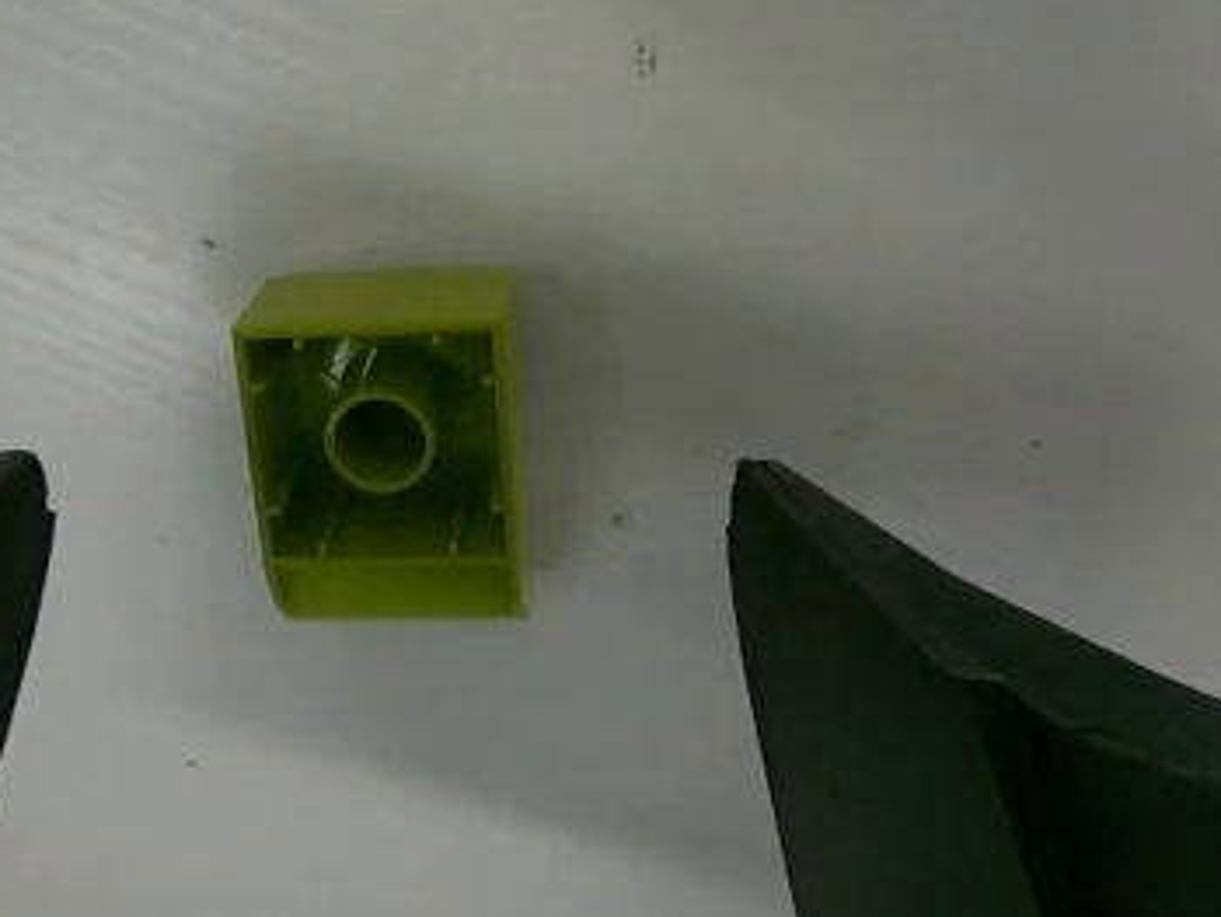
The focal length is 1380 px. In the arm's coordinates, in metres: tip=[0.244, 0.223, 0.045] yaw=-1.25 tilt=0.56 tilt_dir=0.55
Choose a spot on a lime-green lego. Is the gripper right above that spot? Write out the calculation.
Lime-green lego: pixel (378, 374)
Spot straight below the gripper: (401, 442)
Offset right in the picture ≈ -0.003 m
Offset up in the picture ≈ 0.008 m
Picture right, in the arm's axes = (cos(yaw), sin(yaw)) = (cos(-1.25), sin(-1.25)) = (0.315, -0.949)
Picture up, in the arm's axes = (-sin(yaw), cos(yaw)) = (0.949, 0.315)
Move = offset right · picture right + offset up · picture up = -0.003 · (0.315, -0.949) + 0.008 · (0.949, 0.315) = (0.007, 0.005) m
New position = tip + move = (0.244, 0.223) + (0.007, 0.005) = (0.251, 0.228) m
Length of the move = √(0.007² + 0.005²) = 0.009 m
Lined up (within 0.02 m)? 0.009 < 0.02, so yes
